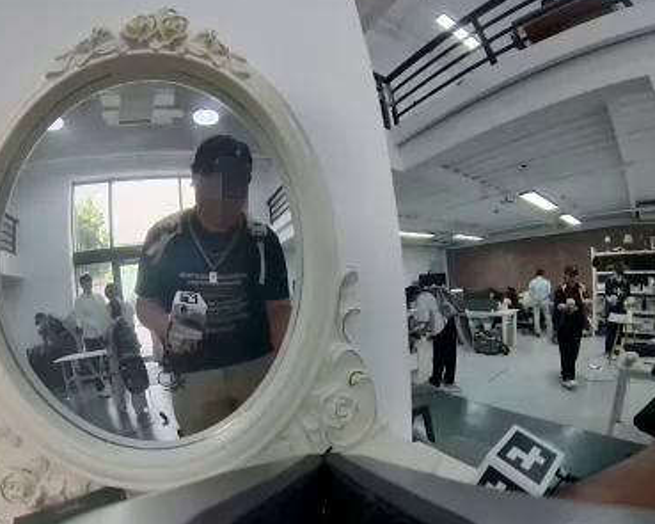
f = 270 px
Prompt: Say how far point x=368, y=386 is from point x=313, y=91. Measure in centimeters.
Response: 56.0

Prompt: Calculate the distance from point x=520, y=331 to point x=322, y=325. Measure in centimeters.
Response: 690.5

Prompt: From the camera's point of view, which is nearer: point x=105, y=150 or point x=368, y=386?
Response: point x=105, y=150

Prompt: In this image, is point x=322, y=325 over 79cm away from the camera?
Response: no

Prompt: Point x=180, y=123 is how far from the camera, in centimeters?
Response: 37.6

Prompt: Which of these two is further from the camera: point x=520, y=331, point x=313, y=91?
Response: point x=520, y=331

